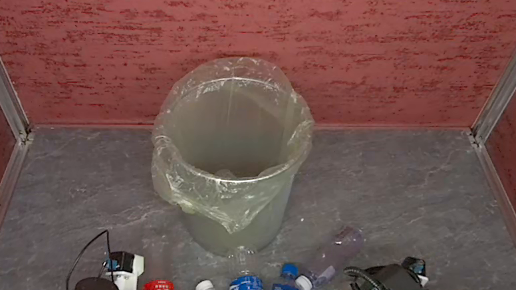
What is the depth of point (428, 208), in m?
1.09
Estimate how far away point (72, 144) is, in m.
1.21
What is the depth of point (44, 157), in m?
1.18
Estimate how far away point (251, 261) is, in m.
1.00
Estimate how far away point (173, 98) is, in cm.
88.3
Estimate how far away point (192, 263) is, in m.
1.00
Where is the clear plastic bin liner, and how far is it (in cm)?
(228, 130), 100.6 cm
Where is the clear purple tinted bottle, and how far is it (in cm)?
(346, 245), 100.7 cm
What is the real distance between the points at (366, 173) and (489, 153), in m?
0.37
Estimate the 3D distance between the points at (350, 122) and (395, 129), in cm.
11.4
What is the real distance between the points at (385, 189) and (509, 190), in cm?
32.1
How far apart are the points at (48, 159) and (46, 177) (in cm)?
5.3
